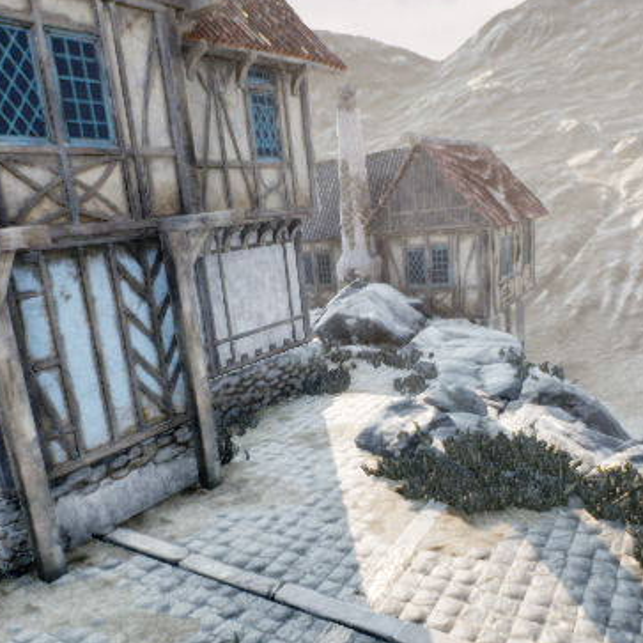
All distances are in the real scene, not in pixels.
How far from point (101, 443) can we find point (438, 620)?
4916mm

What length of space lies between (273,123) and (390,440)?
22.2 feet

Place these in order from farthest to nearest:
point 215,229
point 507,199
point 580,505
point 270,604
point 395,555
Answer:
point 507,199 > point 215,229 > point 580,505 > point 395,555 > point 270,604

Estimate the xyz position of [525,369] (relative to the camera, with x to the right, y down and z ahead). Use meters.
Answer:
(4.40, 1.06, 12.30)

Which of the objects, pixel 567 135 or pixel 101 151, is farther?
pixel 567 135

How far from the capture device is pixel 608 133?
69477 mm

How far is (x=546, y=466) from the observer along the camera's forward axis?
25.3 ft

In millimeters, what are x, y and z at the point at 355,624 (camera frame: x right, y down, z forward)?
(324, 2950, 5367)

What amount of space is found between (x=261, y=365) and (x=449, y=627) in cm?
758

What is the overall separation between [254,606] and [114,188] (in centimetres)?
547

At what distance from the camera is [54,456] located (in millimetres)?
7164

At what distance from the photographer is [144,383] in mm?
8223

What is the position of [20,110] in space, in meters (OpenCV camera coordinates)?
(-3.47, -2.41, 6.60)

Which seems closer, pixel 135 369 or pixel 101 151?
pixel 101 151

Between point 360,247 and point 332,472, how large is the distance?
1280 centimetres

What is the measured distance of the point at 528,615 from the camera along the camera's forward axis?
5.35 meters

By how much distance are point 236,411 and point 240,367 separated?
3.06 ft

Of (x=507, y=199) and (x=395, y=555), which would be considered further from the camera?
(x=507, y=199)

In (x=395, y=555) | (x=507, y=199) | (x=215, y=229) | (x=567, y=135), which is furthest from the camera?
(x=567, y=135)

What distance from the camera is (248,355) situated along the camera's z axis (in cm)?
1211

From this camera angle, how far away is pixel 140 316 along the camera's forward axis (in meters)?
8.16

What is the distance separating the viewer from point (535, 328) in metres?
41.4

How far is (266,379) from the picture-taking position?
12262mm
